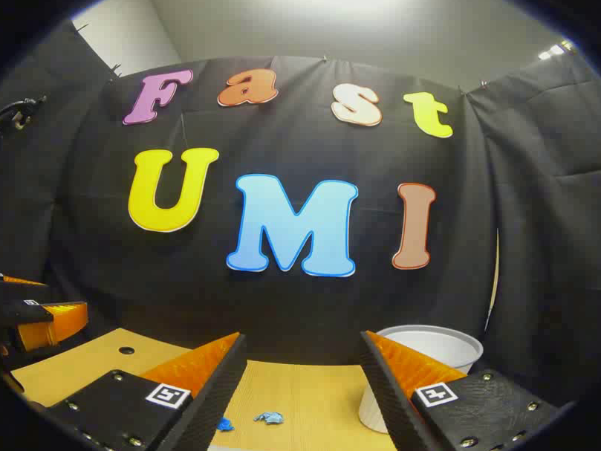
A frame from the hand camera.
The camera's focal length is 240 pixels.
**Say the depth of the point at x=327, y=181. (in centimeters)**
About 52.0 centimeters from the camera.

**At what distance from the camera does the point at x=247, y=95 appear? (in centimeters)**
About 54.9 centimeters.

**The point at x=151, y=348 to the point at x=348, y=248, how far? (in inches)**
I get 23.0 inches.

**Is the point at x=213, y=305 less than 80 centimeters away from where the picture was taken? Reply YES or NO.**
YES

